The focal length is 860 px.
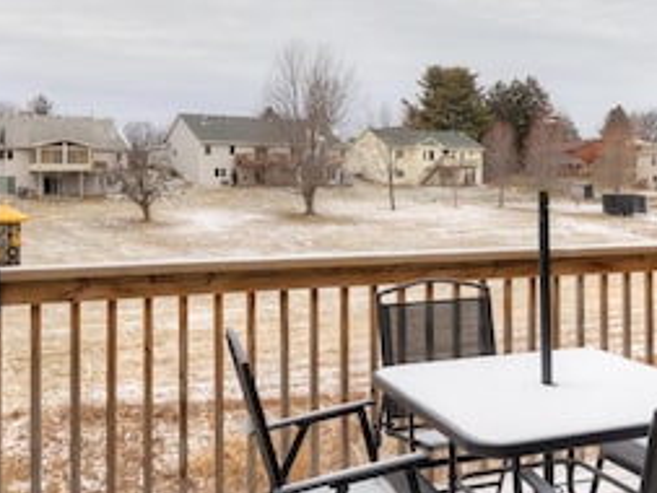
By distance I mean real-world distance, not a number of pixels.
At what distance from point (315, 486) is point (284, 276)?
1401 millimetres

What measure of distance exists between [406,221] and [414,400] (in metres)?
3.79

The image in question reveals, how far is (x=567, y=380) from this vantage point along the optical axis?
2.37 m

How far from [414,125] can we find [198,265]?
4549 millimetres

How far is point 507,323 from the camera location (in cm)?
351

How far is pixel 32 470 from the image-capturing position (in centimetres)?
315

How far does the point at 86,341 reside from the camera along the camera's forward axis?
10.2m

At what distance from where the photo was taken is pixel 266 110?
662cm

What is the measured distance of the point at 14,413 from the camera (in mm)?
8529

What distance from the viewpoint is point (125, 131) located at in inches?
257

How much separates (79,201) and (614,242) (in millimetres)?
4131

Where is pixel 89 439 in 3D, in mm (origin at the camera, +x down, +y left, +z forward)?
(1623, 1955, 7528)

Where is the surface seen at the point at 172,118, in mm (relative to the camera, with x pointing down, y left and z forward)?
(-962, 1134, 6691)

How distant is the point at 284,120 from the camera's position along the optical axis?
258 inches

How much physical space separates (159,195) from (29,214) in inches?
33.9

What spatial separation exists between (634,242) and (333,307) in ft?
18.2

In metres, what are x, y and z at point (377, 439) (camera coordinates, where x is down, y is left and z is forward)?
(0.61, -0.16, 2.69)

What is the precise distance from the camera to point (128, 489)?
6.79 m
